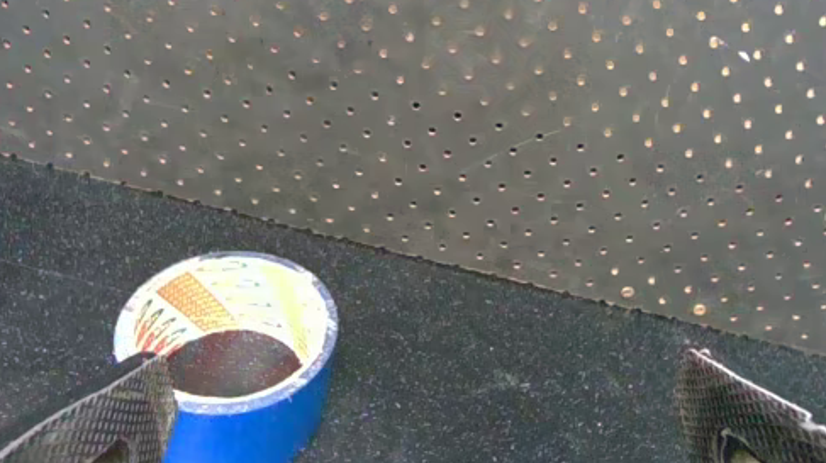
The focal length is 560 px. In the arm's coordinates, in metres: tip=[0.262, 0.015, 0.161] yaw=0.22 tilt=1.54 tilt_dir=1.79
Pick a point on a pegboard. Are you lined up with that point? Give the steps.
Pegboard: at (608, 94)
Going straight down, the gripper lands: below the picture
Error right in the picture ≈ 0.107 m
Error up in the picture ≈ 0.242 m
Picture right, in the arm's axes = (cos(yaw), sin(yaw)) = (cos(0.22), sin(0.22)) = (0.976, 0.218)
Picture up, in the arm's axes = (-sin(yaw), cos(yaw)) = (-0.218, 0.976)
Move = error right × picture right + error up × picture up = 0.107 × (0.976, 0.218) + 0.242 × (-0.218, 0.976) = (0.052, 0.260) m
Goal = tip + move = (0.262, 0.015) + (0.052, 0.260) = (0.314, 0.275) m
Distance to move = √(0.052² + 0.260²) = 0.265 m
Lined up (within 0.02 m)? 0.265 ≥ 0.02, so no
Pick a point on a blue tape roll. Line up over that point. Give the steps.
Blue tape roll: at (243, 436)
Going straight down, the gripper lands: below the picture
Error right in the picture ≈ -0.045 m
Error up in the picture ≈ 0.061 m
Picture right, in the arm's axes = (cos(yaw), sin(yaw)) = (cos(0.22), sin(0.22)) = (0.976, 0.218)
Picture up, in the arm's axes = (-sin(yaw), cos(yaw)) = (-0.218, 0.976)
Move = error right × picture right + error up × picture up = -0.045 × (0.976, 0.218) + 0.061 × (-0.218, 0.976) = (-0.057, 0.050) m
Goal = tip + move = (0.262, 0.015) + (-0.057, 0.050) = (0.205, 0.065) m
Distance to move = √((-0.057)² + 0.050²) = 0.076 m
Lined up to begin with (within 0.02 m)? 0.076 ≥ 0.02, so no
